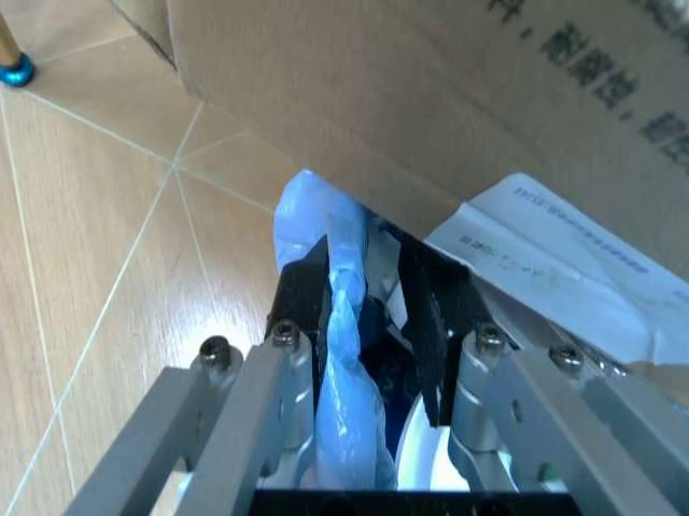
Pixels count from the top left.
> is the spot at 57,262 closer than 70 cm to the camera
yes
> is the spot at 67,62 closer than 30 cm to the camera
no
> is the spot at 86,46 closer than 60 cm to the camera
yes
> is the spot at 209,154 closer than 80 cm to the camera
yes
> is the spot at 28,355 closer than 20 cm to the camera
no
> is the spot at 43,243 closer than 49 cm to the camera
yes
